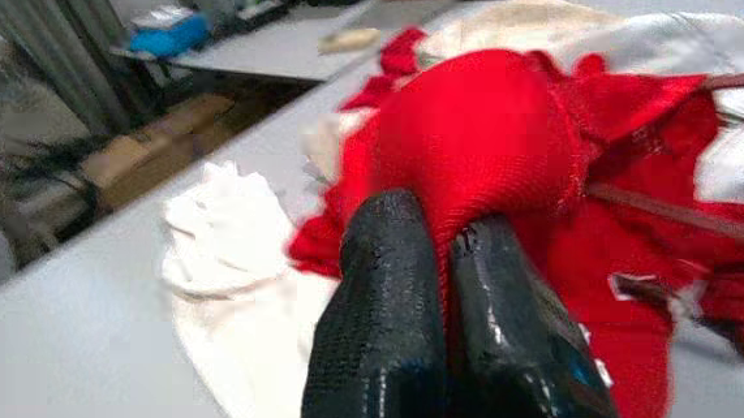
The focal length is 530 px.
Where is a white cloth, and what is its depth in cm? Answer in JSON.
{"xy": [245, 311], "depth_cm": 40.7}
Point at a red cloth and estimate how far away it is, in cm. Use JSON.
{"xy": [491, 133], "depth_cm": 8.9}
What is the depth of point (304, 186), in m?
0.566
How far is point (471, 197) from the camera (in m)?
0.077
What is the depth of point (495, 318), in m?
0.062
